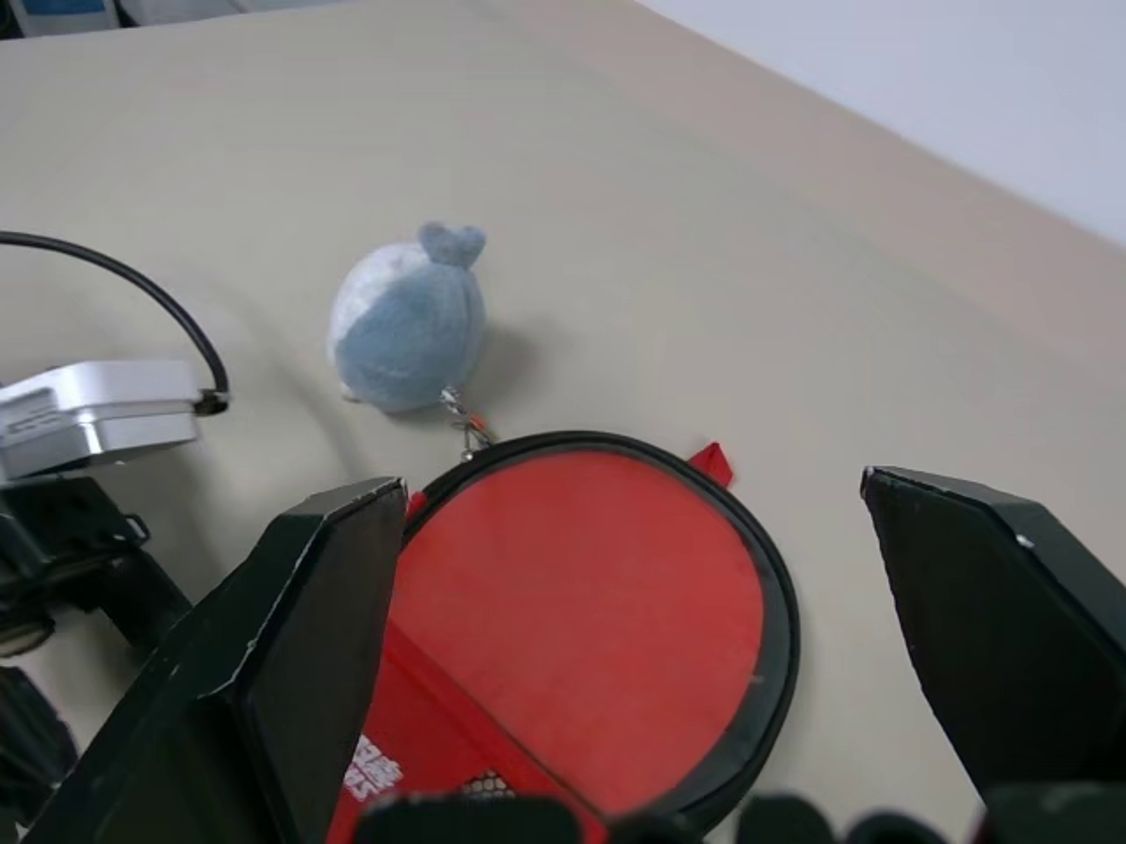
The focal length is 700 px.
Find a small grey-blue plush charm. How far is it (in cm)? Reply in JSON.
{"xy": [409, 312], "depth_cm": 29.7}
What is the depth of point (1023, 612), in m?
0.069
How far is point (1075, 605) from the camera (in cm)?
6.4
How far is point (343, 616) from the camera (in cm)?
7.7
